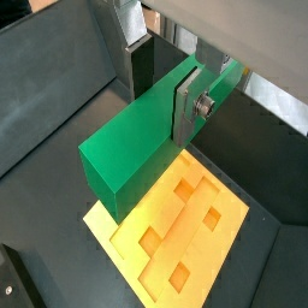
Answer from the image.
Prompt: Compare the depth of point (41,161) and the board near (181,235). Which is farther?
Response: point (41,161)

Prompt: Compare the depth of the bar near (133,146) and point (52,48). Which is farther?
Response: point (52,48)

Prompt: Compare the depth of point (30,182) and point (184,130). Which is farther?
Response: point (30,182)

